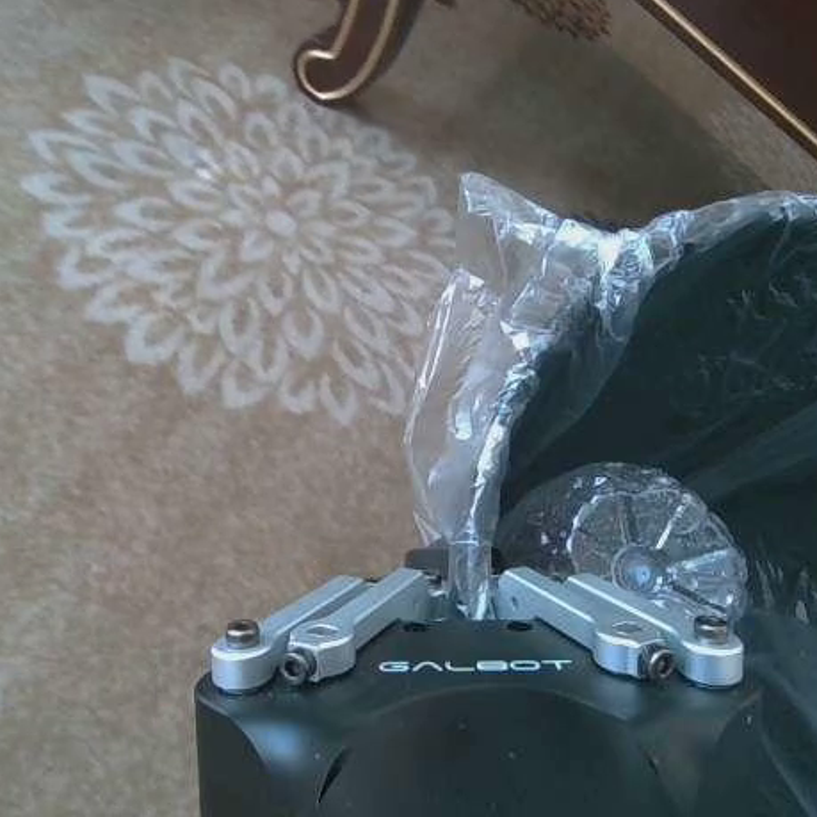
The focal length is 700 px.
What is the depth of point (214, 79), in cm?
76.1
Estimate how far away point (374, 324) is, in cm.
70.8
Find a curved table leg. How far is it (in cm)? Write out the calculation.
Pixel: (344, 59)
Opposite edges: (342, 11), (398, 48)
Apparent size = √((398 - 342)² + (48 - 11)²) = 67 px
Physical size ≈ 6.9 cm
Depth = focal length · physical size / apparent size = 700 · 6.9 / 67 = 72.1 cm
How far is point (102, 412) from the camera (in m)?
0.545
